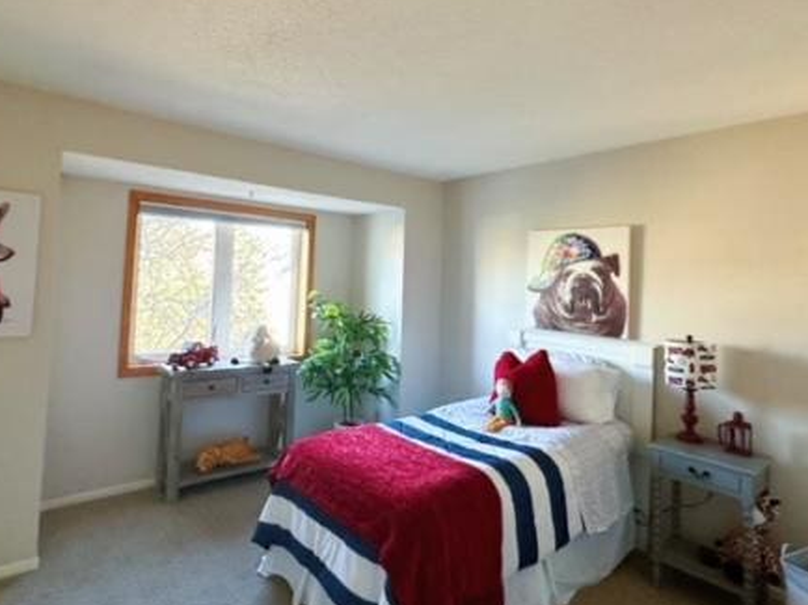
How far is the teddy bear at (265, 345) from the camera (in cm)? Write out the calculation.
Endpoints: (265, 325), (265, 365)
Physical size ≈ 31.1 cm
Size in pixels = 365 - 325 = 40 px
Focal length ≈ 480 px
Depth = focal length · physical size / size in pixels = 480 · 31.1 / 40 = 373.2 cm
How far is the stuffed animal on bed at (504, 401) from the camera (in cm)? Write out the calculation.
Endpoints: (502, 378), (502, 430)
Physical size ≈ 30.2 cm
Size in pixels = 430 - 378 = 52 px
Depth = focal length · physical size / size in pixels = 480 · 30.2 / 52 = 278.8 cm
